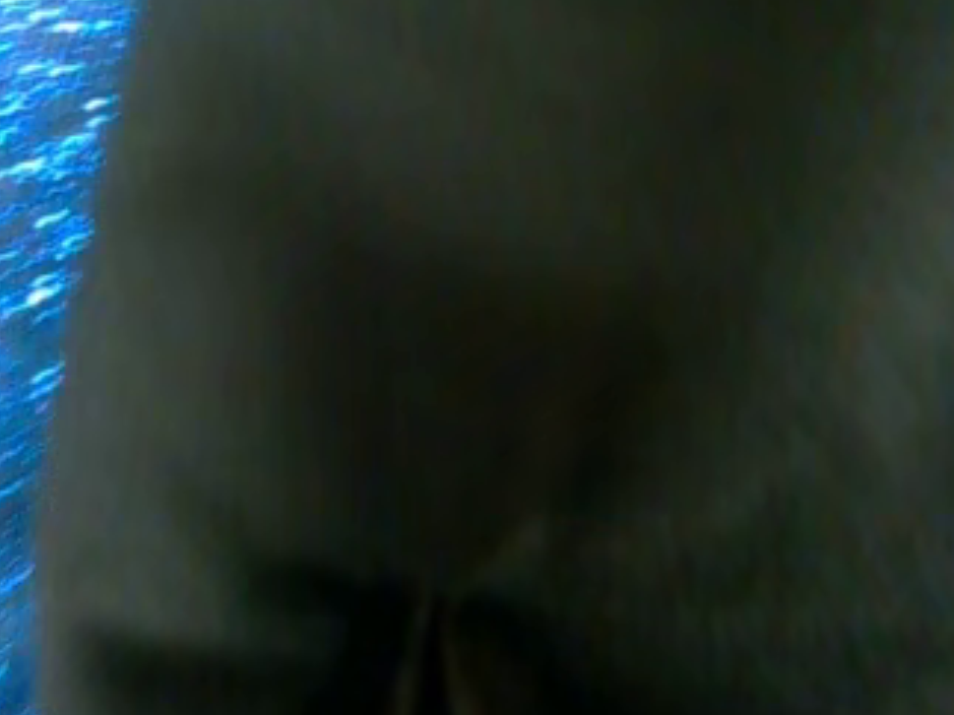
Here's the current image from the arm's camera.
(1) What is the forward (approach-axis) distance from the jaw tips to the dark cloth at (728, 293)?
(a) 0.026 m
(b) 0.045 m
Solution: (b) 0.045 m
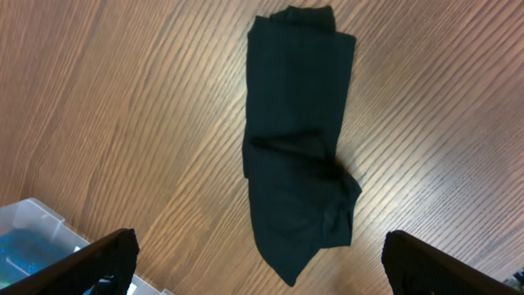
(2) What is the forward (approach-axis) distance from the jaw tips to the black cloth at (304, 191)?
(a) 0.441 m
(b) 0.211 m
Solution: (b) 0.211 m
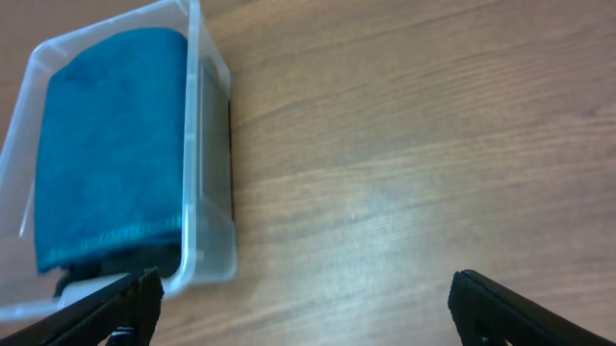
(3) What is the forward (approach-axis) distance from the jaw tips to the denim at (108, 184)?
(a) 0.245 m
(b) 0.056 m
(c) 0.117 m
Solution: (a) 0.245 m
